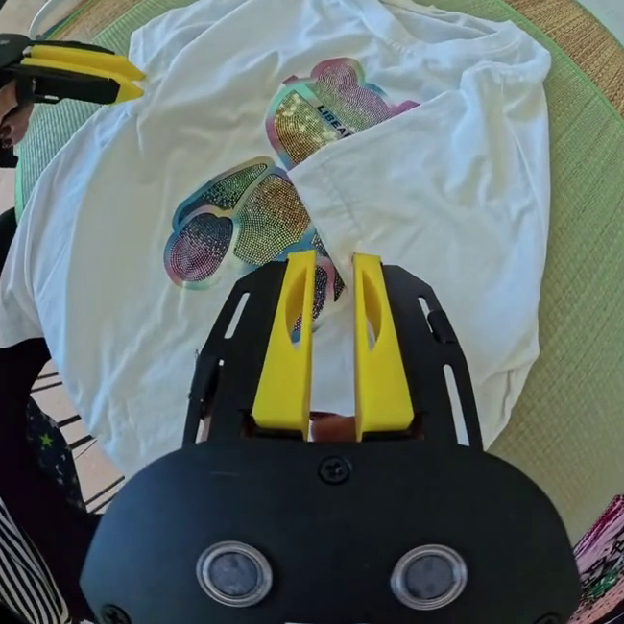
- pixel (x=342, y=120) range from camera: 191mm
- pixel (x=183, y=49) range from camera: 191mm
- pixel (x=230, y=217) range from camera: 208mm
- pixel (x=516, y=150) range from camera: 162mm
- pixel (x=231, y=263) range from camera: 211mm
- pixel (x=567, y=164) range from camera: 163mm
